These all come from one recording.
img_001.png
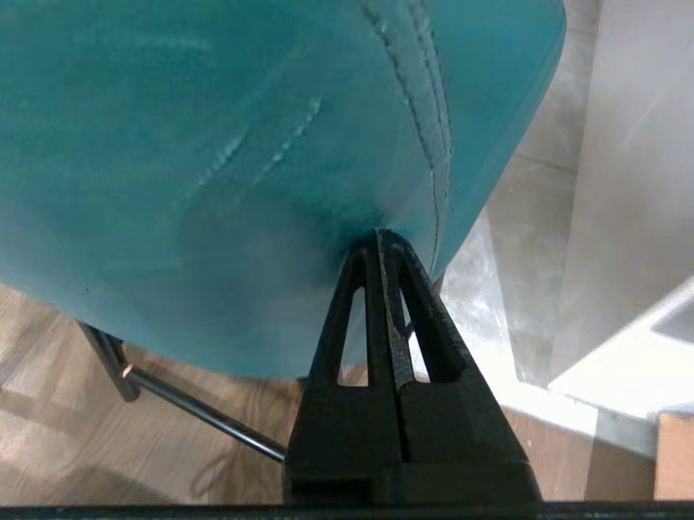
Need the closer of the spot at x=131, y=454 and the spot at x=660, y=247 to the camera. spot at x=660, y=247
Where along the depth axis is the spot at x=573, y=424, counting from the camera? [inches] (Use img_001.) 30.5
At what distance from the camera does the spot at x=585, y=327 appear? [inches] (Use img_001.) 27.3
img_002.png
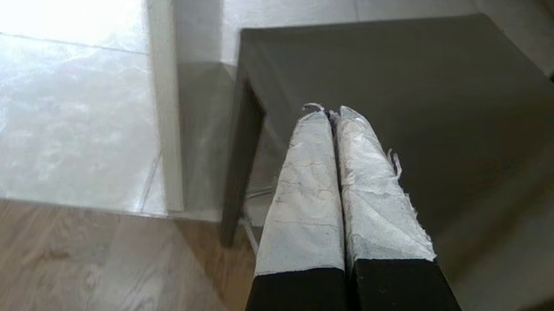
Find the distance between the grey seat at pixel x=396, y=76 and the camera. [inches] 20.1
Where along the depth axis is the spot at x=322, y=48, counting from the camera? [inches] 21.0
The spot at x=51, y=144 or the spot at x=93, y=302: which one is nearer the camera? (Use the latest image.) spot at x=93, y=302
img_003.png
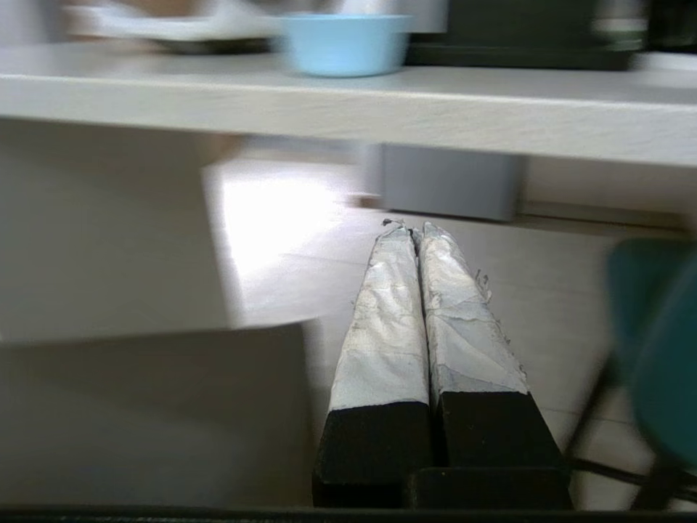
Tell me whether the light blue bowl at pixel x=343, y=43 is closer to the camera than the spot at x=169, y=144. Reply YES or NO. YES
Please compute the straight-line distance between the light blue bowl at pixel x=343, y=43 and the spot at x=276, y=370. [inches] 12.4
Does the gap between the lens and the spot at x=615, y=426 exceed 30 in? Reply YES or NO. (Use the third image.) YES
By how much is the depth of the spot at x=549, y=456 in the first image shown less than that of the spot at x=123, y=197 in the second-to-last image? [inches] 11.5
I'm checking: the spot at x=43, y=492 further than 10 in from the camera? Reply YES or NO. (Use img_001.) YES
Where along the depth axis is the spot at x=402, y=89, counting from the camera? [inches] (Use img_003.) 13.9
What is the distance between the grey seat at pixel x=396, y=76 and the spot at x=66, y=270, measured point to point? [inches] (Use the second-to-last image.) 30.7
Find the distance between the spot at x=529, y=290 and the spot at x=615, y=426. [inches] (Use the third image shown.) 24.3
